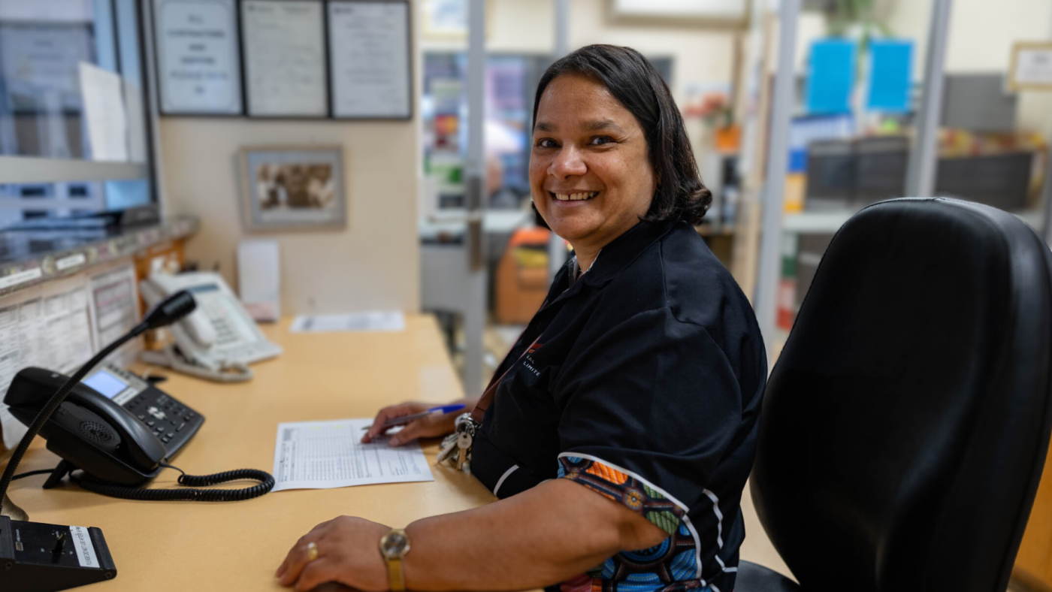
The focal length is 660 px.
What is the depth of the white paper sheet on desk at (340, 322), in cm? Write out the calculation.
Edges: (292, 322), (404, 320)
Actual size across the line of sight ≈ 35.4 cm
Apparent size = √((404 - 292)² + (322 - 320)²) = 112 px
Distance from the camera = focal length × actual size / apparent size = 660 × 35.4 / 112 = 208.6 cm
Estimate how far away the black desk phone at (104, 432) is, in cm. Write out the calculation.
Edges: (23, 368), (171, 457)
Actual size across the line of sight ≈ 25.5 cm
Apparent size = √((171 - 23)² + (457 - 368)²) = 173 px
Distance from the camera = focal length × actual size / apparent size = 660 × 25.5 / 173 = 97.3 cm
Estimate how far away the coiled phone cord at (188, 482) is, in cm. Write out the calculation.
Edges: (76, 484), (274, 484)
Actual size across the line of sight ≈ 28.7 cm
Apparent size = 274 - 76 = 198 px
Distance from the camera = focal length × actual size / apparent size = 660 × 28.7 / 198 = 95.7 cm
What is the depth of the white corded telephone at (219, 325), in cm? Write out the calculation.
Edges: (145, 352), (281, 352)
Actual size across the line of sight ≈ 35.4 cm
Apparent size = 281 - 145 = 136 px
Distance from the camera = focal length × actual size / apparent size = 660 × 35.4 / 136 = 171.8 cm
